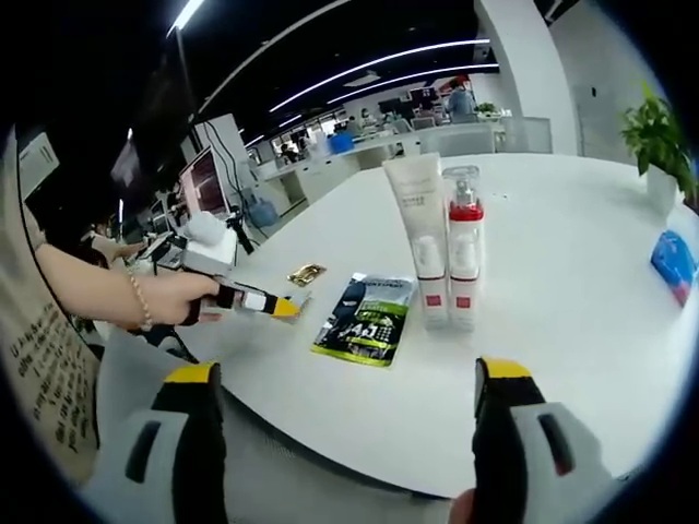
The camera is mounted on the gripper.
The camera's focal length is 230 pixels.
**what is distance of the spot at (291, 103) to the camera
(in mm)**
Close to 4245 mm.

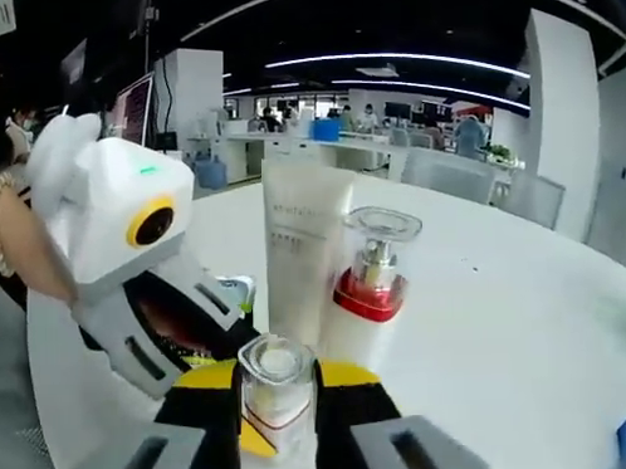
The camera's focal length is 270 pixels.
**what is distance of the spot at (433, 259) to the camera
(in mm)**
Close to 447 mm.

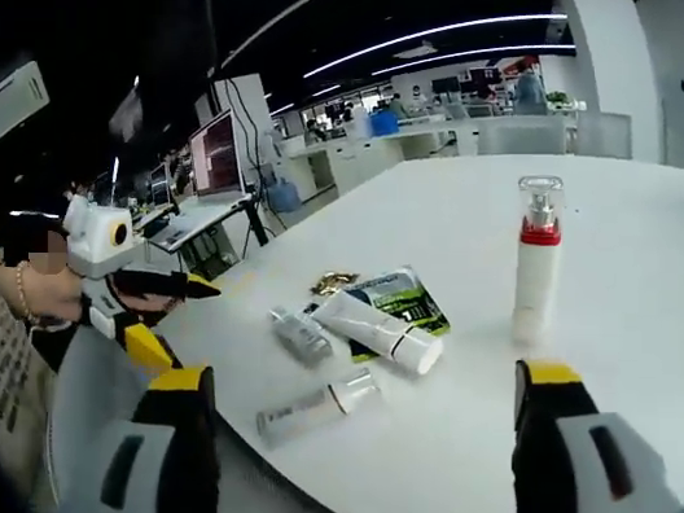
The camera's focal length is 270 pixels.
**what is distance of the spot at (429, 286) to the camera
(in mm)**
Close to 368 mm.

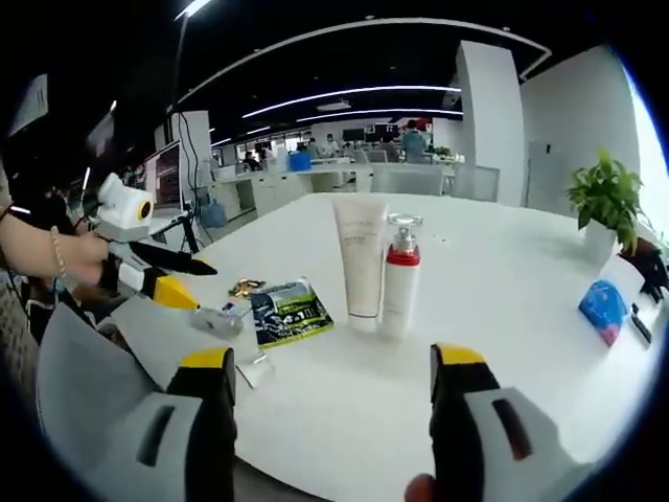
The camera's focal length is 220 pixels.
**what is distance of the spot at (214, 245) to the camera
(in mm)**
Close to 672 mm.

